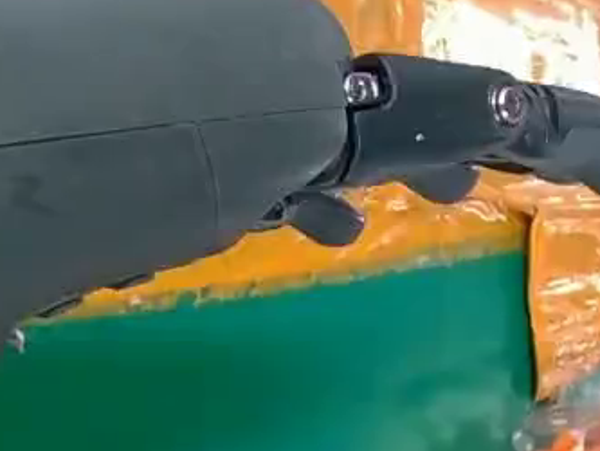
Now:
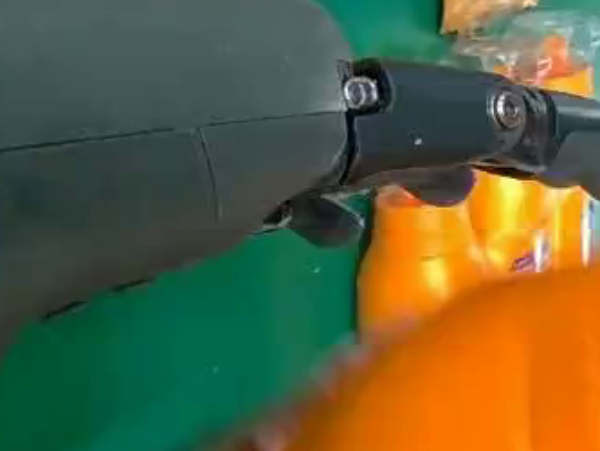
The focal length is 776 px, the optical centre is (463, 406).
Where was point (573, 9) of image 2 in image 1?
out of view
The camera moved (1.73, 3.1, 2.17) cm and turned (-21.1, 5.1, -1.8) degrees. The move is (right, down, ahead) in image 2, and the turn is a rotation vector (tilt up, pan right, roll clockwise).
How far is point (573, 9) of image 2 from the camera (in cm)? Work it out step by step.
In image 1: out of view, so can't triangulate
Depth: about 57.4 cm
